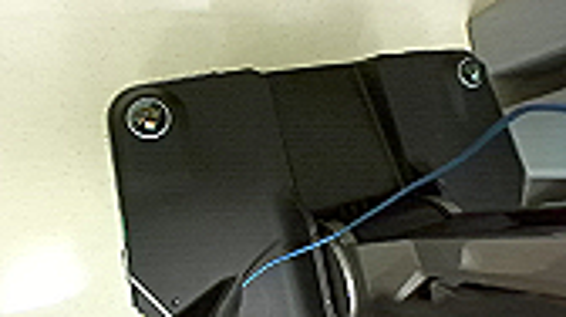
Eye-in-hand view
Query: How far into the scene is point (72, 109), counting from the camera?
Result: approx. 634 mm
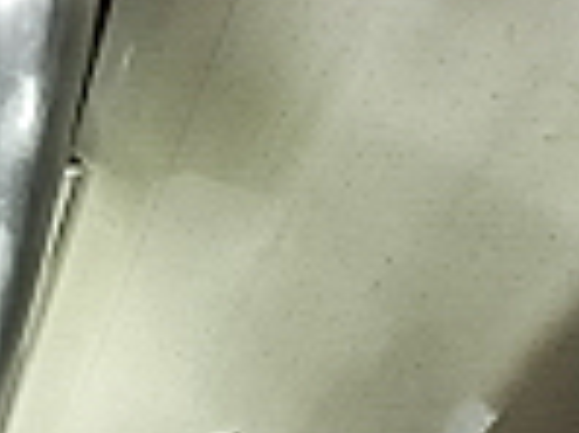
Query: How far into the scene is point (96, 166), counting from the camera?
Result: approx. 786 mm
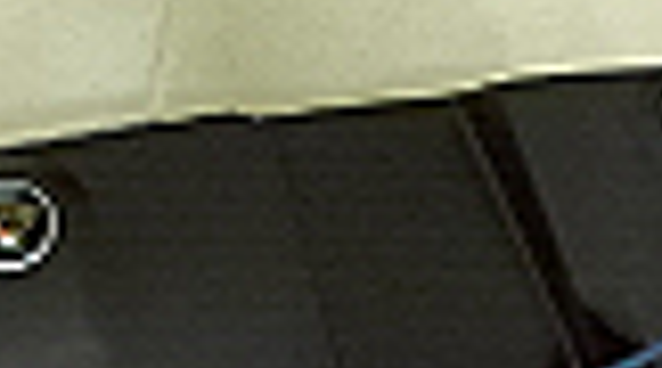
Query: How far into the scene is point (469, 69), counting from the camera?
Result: approx. 928 mm
